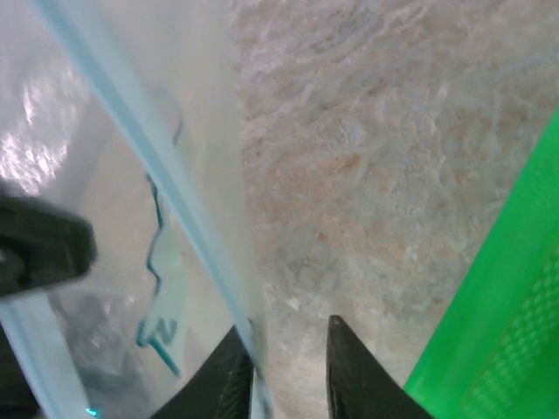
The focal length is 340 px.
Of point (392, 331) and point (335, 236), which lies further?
point (335, 236)

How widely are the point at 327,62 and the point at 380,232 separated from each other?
163 millimetres

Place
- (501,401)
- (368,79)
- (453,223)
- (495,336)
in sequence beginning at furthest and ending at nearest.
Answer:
(368,79), (453,223), (501,401), (495,336)

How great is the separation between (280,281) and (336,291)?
51 mm

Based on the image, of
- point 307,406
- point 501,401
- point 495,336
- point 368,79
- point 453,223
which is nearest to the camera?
point 495,336

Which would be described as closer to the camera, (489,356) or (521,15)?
(489,356)

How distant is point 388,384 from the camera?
0.190 ft

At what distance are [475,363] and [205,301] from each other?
9.90 inches

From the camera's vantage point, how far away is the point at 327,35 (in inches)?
12.22

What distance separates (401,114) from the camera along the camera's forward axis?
24.9 cm

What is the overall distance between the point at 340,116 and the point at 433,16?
9.9 centimetres

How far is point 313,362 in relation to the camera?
24.4 centimetres

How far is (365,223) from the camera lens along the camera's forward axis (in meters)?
0.246

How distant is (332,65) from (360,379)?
0.939 ft

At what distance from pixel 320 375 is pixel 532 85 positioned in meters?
0.231

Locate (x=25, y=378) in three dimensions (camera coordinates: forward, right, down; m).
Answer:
(0.300, -0.228, 0.149)

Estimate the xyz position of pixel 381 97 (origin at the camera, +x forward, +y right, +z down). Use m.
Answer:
(0.263, 0.076, -0.087)

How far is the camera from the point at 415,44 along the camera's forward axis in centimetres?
25.6

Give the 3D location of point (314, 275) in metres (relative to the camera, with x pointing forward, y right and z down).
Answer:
(0.261, 0.024, 0.050)

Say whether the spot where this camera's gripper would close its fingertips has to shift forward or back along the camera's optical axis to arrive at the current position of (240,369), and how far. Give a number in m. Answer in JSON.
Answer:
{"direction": "back", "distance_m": 0.024}

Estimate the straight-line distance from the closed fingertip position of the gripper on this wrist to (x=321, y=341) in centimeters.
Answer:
16.3

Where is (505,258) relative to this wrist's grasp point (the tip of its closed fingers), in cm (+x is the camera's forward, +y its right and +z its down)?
(1.6, 7.1, -1.9)

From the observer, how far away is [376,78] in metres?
0.270

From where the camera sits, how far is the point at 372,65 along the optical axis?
0.900ft

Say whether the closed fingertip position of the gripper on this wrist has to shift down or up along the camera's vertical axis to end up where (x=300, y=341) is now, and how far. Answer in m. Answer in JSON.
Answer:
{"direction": "down", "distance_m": 0.064}

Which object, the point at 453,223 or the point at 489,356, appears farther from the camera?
the point at 453,223

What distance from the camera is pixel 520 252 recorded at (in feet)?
0.359
